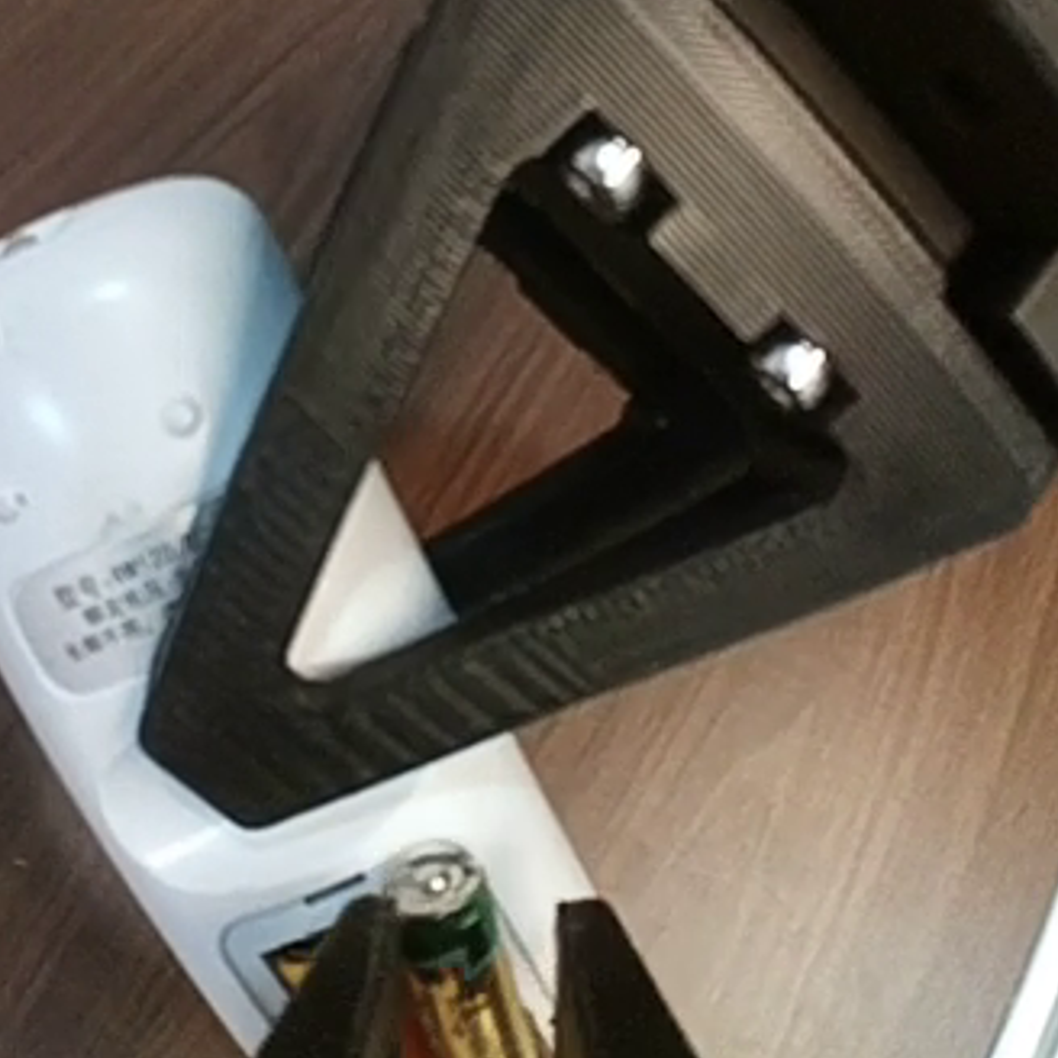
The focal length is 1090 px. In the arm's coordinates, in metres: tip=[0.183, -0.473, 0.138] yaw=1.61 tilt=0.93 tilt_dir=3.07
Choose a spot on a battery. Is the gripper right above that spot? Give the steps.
Battery: at (479, 1027)
Spot straight below the gripper: (471, 942)
Gap right in the picture ≈ 0.001 m
Gap up in the picture ≈ -0.010 m
Picture right, in the arm's axes = (cos(yaw), sin(yaw)) = (cos(1.61), sin(1.61)) = (-0.039, 0.999)
Picture up, in the arm's axes = (-sin(yaw), cos(yaw)) = (-0.999, -0.039)
Move = gap right * picture right + gap up * picture up = 0.001 * (-0.039, 0.999) + (-0.010) * (-0.999, -0.039) = (0.010, 0.001) m
Goal = tip + move = (0.183, -0.473) + (0.010, 0.001) = (0.193, -0.472) m
Length of the move = sqrt(0.010^2 + 0.001^2) = 0.010 m
Lined up (within 0.02 m)? 0.010 < 0.02, so yes
